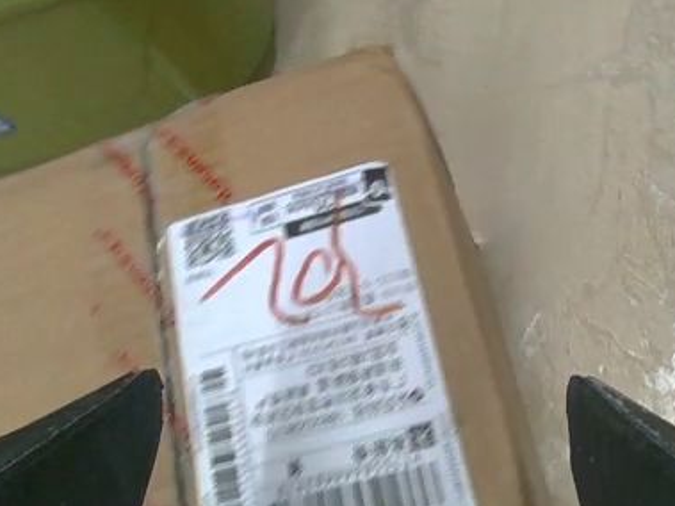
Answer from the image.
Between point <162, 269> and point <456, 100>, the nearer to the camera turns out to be point <162, 269>.
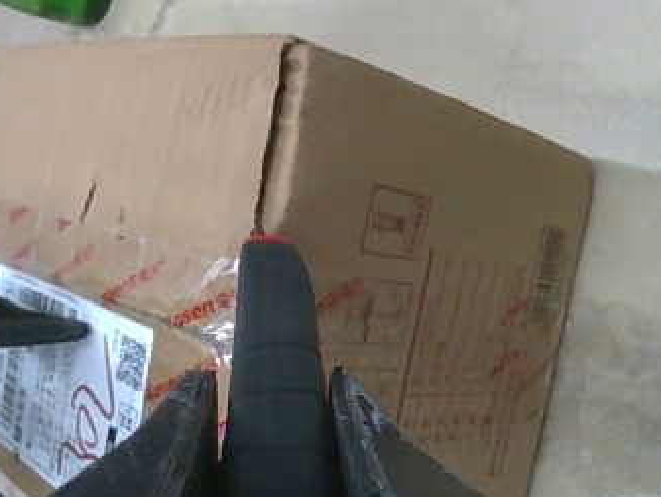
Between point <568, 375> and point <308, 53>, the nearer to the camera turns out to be point <308, 53>.
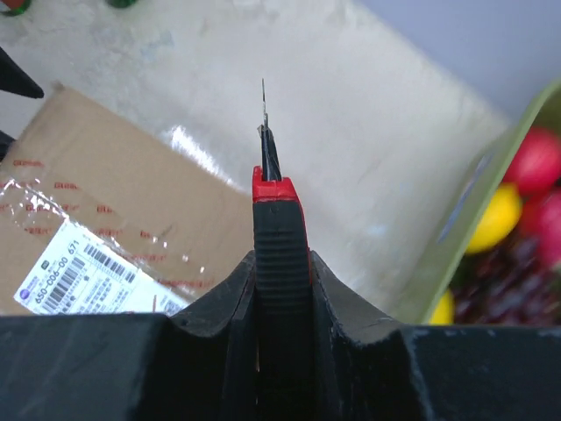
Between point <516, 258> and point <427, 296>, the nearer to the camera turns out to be point <427, 296>.
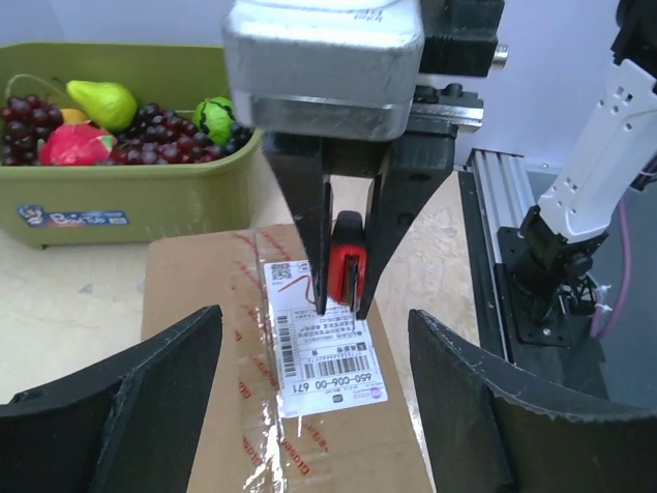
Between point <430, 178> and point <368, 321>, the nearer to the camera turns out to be point <430, 178>.
